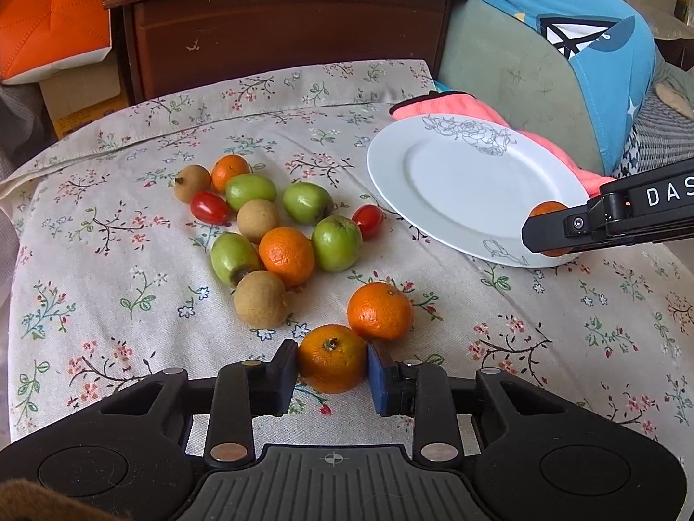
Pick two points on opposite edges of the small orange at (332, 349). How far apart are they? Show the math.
Physical size ≈ 2.9 cm
Edge pixels: (332, 324), (332, 394)
Size in pixels = 394 - 324 = 70 px
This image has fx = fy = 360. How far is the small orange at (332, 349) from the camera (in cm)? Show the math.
Depth = focal length * physical size / size in pixels = 360 * 2.9 / 70 = 14.9 cm
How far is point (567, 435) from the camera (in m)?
0.056
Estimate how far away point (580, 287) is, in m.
0.223
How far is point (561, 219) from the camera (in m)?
0.147
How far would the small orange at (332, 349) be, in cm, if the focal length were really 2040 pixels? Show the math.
Depth = focal length * physical size / size in pixels = 2040 * 2.9 / 70 = 84.5 cm
